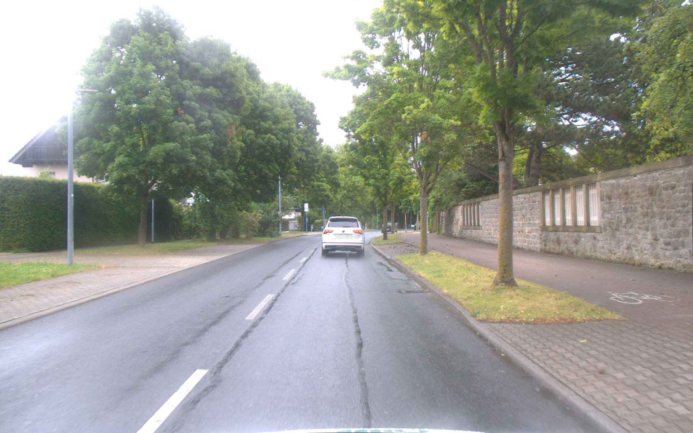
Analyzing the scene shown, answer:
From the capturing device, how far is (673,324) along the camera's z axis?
7532mm

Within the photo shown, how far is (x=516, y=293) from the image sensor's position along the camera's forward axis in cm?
1012

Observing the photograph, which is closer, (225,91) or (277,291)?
(277,291)

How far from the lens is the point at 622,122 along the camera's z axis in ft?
96.6

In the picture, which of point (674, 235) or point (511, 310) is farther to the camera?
point (674, 235)

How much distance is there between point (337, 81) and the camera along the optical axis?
850 inches

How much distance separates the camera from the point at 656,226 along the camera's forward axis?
13.8 metres

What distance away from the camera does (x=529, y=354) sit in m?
6.68

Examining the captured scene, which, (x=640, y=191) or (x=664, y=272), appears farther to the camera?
(x=640, y=191)

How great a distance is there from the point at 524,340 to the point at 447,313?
2503 mm

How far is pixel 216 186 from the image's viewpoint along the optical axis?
83.6 feet

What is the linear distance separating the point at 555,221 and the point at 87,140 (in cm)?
1840

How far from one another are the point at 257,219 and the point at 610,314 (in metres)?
35.3

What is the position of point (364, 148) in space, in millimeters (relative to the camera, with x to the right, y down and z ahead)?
(852, -4328, 41129)

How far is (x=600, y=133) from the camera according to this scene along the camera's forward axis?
30084mm

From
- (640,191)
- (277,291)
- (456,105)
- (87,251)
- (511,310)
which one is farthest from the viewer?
(87,251)

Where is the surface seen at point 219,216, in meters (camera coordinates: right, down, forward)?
(-7.89, 0.19, 34.74)

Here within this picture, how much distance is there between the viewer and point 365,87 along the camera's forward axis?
20.9 meters

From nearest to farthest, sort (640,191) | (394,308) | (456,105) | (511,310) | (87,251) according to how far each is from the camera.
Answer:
1. (511,310)
2. (394,308)
3. (640,191)
4. (456,105)
5. (87,251)

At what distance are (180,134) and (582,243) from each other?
50.7 ft

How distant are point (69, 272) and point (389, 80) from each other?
11303 mm

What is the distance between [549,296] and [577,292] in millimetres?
942

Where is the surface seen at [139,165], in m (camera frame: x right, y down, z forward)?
(-10.20, -2.16, 27.96)
